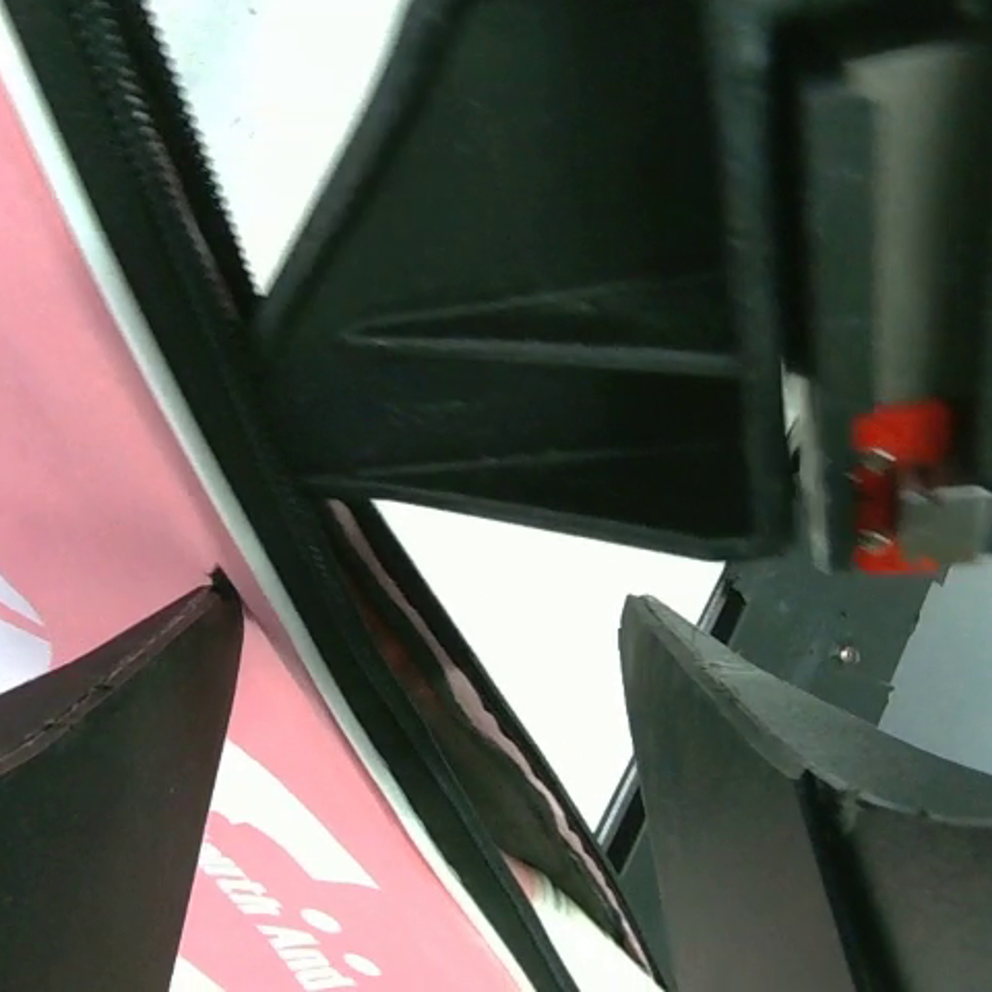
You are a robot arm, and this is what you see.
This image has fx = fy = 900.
The side of the gripper that the black zipper at 91,46 is on is the left.
Looking through the camera, the black zipper at 91,46 is about 3.7 inches away.
